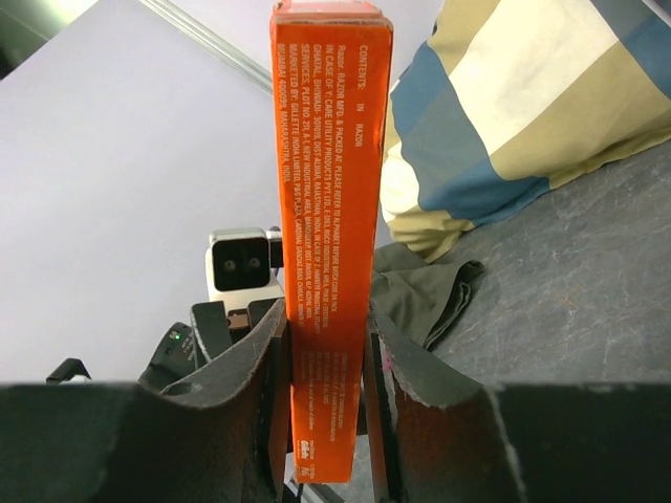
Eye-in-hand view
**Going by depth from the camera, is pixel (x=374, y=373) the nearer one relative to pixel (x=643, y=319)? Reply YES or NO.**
YES

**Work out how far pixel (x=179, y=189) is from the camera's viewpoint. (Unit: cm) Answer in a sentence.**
Along the camera's viewing axis, pixel (x=179, y=189) is 88.5 cm out.

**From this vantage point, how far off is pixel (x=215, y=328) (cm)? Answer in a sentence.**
The picture puts pixel (x=215, y=328) at a depth of 25.3 cm.

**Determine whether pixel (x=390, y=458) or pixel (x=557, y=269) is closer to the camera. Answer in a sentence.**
In the depth comparison of pixel (x=390, y=458) and pixel (x=557, y=269), the closer one is pixel (x=390, y=458).

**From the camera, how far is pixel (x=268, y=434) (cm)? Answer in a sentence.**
In this image, the depth of pixel (x=268, y=434) is roughly 8.0 cm.

